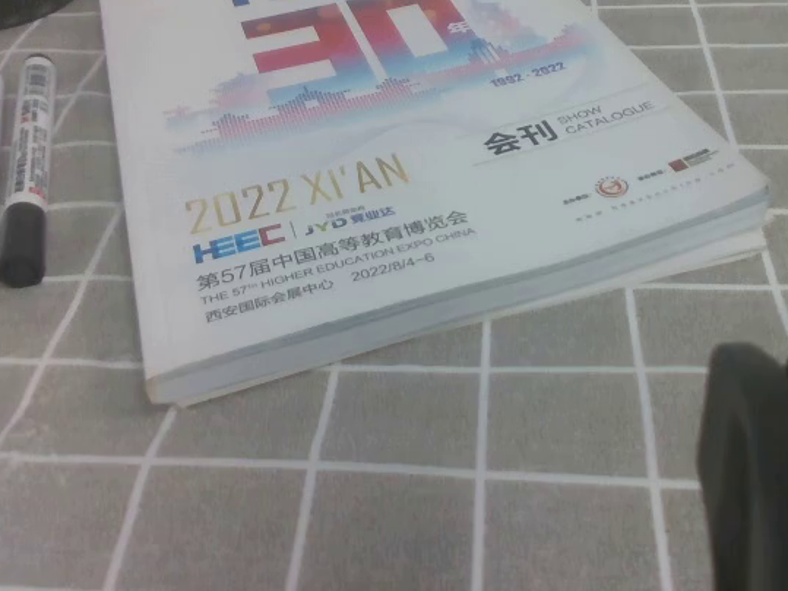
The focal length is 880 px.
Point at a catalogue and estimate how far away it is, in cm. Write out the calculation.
Location: (417, 138)
Edge pixels: (123, 193), (648, 69)
Apparent size = sqrt((648 - 123)**2 + (193 - 69)**2) = 539 px
Real size ~ 21.1 cm
Distance from the camera = focal length * real size / apparent size = 880 * 21.1 / 539 = 34.4 cm
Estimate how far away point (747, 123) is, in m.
0.360
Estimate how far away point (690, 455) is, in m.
0.246
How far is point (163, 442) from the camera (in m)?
0.261
